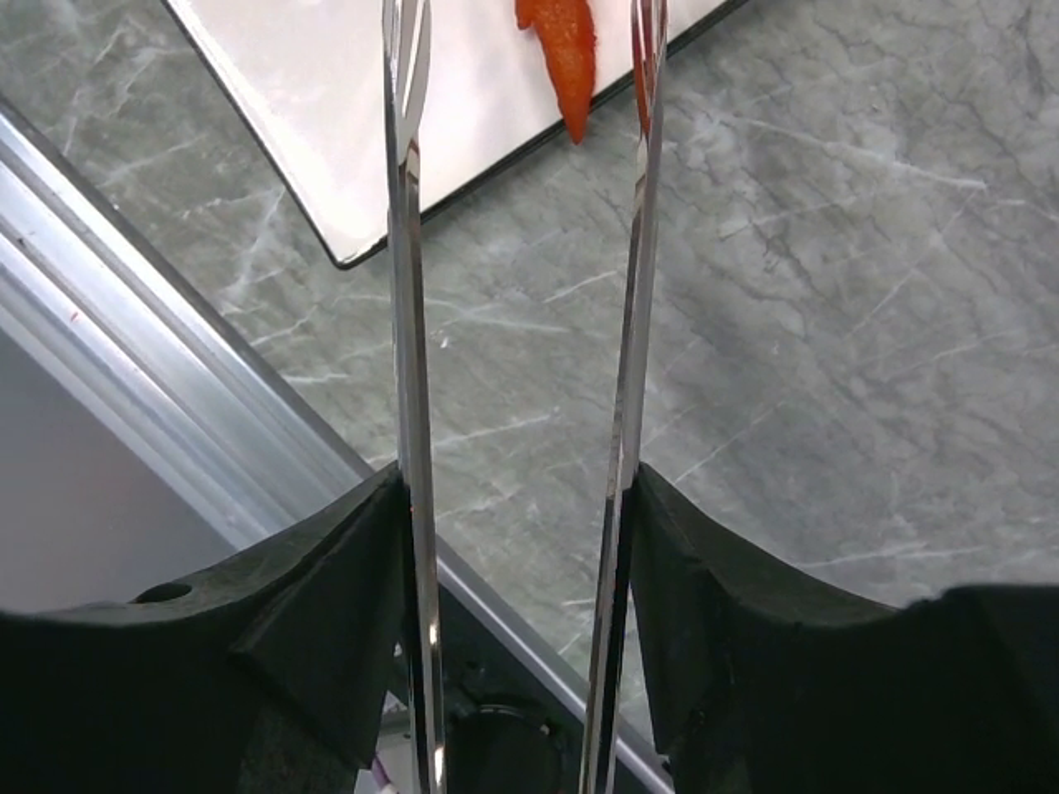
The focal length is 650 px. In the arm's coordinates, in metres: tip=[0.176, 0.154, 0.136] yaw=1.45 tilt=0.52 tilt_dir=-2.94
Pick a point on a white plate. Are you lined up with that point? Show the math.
White plate: pixel (300, 62)
Spot straight below the gripper: (588, 324)
Gap right in the image ≈ -0.102 m
Gap up in the image ≈ 0.096 m
Image right, in the arm's axes = (cos(yaw), sin(yaw)) = (cos(1.45), sin(1.45)) = (0.121, 0.993)
Image up, in the arm's axes = (-sin(yaw), cos(yaw)) = (-0.993, 0.121)
Move = gap right × image right + gap up × image up = -0.102 × (0.121, 0.993) + 0.096 × (-0.993, 0.121) = (-0.108, -0.090) m
Target = tip + move = (0.176, 0.154) + (-0.108, -0.090) = (0.068, 0.064) m
Distance to move = √((-0.108)² + (-0.090)²) = 0.141 m
Lined up (within 0.02 m)? 0.141 ≥ 0.02, so no
